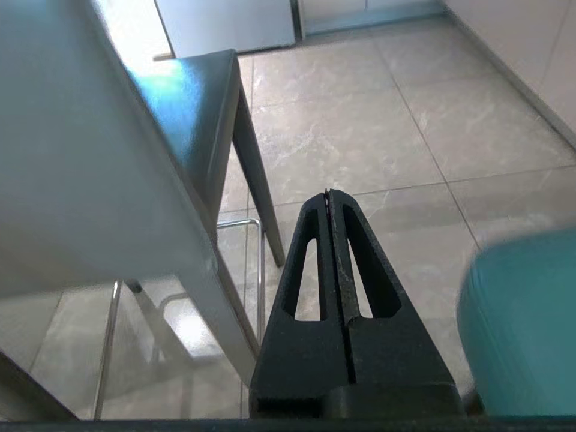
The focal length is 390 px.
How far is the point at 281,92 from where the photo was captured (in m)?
1.64

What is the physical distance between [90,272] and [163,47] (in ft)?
6.15

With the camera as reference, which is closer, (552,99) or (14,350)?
(14,350)

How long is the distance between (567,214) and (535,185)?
0.12m

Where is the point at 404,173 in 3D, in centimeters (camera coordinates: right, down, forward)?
(36.0, -13.2, 118.9)

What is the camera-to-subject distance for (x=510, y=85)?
1.44 metres

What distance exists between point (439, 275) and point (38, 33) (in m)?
0.91

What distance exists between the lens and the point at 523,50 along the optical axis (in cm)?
125.2

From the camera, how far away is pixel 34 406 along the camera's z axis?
22.00 inches

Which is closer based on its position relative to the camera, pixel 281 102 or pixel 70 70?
pixel 70 70

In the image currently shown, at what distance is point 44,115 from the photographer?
9.17 inches

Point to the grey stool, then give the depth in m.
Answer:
(32, 156), 0.254 m

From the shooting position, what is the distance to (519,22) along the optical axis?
1246 mm

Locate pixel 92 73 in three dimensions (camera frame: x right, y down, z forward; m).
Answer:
(-0.111, -0.081, 0.222)

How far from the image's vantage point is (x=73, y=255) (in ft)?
1.07

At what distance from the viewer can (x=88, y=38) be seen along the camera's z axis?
0.700ft

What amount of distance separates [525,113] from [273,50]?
46.85 inches

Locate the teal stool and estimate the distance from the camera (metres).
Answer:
[572, 312], 0.206 metres

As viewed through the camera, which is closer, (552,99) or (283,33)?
(552,99)
